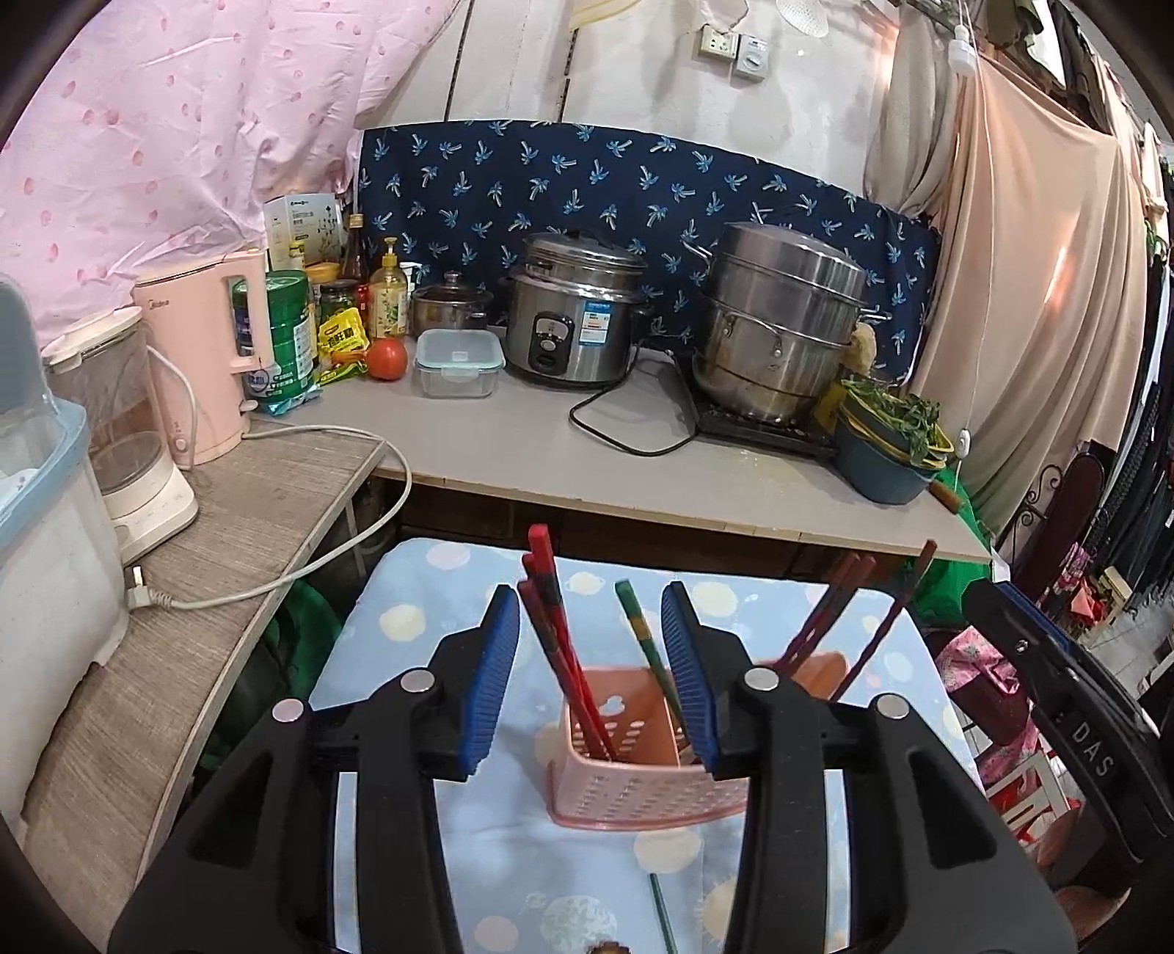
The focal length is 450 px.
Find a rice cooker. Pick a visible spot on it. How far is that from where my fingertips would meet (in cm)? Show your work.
Where the fingertips would meet: pixel (588, 593), depth ≈ 13.1 cm
Rice cooker: pixel (577, 323), depth ≈ 73.0 cm
Ahead = object depth − fingertip depth = 73.0 − 13.1 = 59.9 cm
Right of the fingertips ≈ -2.0 cm
Down from the fingertips ≈ -29.0 cm
Straight-line distance = √(ahead² + right² + down²) = √(59.9² + (-2.0)² + (-29.0)²) = 66.6 cm
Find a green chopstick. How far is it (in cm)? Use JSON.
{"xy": [646, 645], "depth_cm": 21.9}
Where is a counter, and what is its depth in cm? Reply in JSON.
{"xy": [529, 456], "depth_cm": 61.2}
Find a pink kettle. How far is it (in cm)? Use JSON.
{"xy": [213, 353], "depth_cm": 38.8}
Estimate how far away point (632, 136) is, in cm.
76.8
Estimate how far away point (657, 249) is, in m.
0.921
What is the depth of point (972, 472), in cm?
100.7
